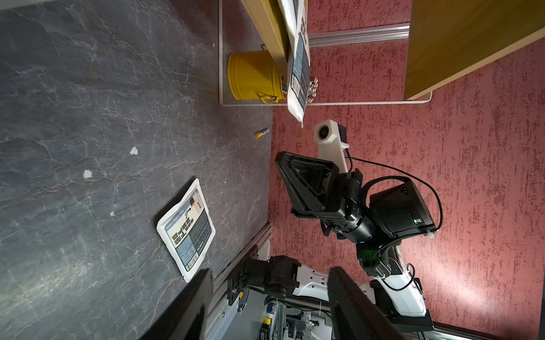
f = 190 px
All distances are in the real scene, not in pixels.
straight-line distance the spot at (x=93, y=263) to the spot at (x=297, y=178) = 216 mm
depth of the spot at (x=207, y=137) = 343 mm
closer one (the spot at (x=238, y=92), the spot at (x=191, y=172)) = the spot at (x=191, y=172)
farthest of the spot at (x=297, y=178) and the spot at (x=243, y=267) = the spot at (x=243, y=267)
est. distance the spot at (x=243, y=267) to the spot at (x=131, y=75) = 466 mm
